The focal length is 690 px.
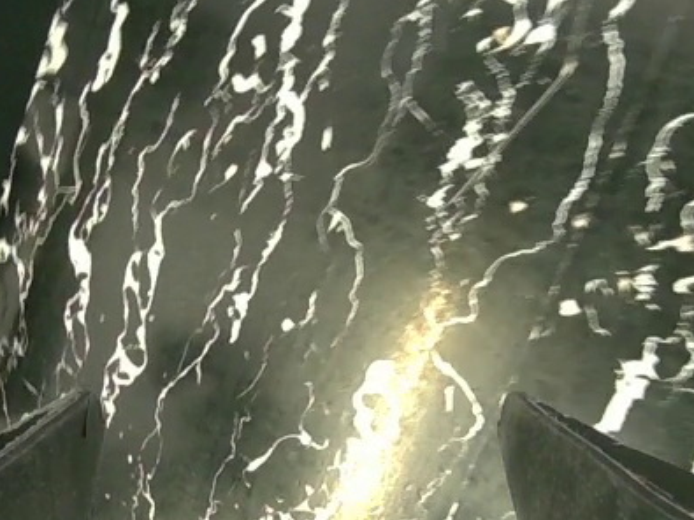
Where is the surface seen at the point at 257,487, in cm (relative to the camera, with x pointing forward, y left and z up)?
(34.8, 4.7, -11.8)

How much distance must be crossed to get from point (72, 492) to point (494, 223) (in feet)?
0.737

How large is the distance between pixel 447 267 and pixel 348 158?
7.4cm

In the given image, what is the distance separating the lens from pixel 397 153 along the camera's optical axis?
0.331 metres

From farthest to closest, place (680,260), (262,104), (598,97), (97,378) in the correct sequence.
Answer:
(97,378) → (262,104) → (598,97) → (680,260)

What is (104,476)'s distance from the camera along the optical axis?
0.395 metres

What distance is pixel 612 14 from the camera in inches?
11.61

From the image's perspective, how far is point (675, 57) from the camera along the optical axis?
0.283m

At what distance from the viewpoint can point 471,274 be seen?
1.015 feet

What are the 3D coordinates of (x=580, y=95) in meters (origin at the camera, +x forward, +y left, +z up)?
(0.297, -0.097, 0.068)

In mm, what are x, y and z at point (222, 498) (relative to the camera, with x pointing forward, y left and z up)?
(357, 67, -127)

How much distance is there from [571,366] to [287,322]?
13.9 centimetres

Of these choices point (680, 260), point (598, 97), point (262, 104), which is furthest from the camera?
point (262, 104)

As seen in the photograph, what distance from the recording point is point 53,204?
1.427ft

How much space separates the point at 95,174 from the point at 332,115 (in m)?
0.165

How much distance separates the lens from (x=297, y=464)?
0.338 meters

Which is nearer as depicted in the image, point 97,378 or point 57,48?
point 97,378

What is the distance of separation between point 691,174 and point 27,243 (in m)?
0.383

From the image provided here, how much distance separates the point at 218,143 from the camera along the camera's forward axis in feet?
1.246

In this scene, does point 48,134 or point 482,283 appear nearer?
point 482,283

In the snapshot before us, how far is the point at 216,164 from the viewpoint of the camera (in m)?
0.379

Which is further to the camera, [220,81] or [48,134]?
[48,134]

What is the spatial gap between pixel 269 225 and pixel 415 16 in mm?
123
